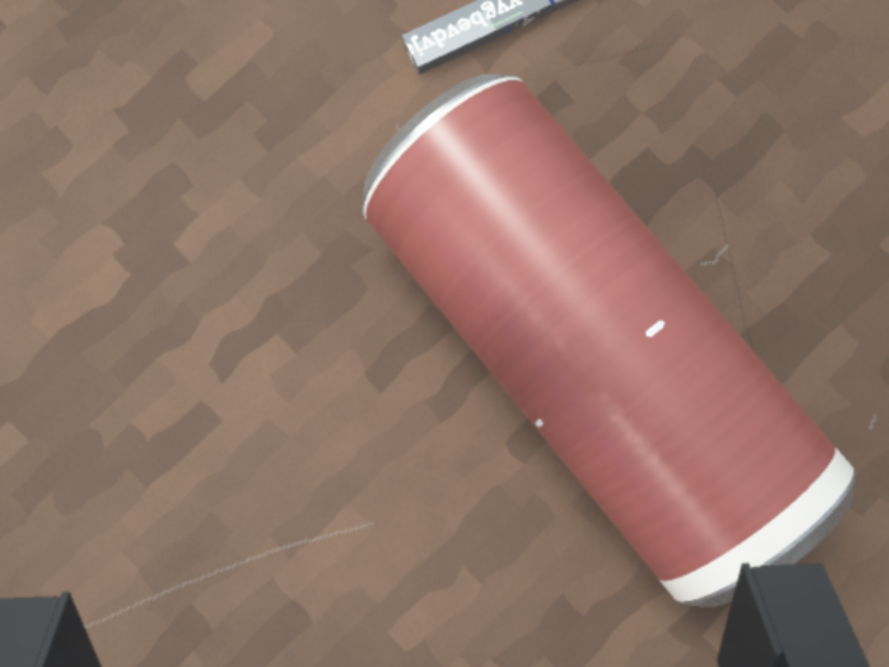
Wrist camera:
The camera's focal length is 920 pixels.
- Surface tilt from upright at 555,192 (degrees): 73 degrees
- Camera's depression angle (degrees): 79 degrees
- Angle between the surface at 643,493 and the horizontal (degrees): 48 degrees
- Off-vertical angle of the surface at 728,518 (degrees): 69 degrees
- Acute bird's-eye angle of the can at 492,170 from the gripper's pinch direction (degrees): 54 degrees
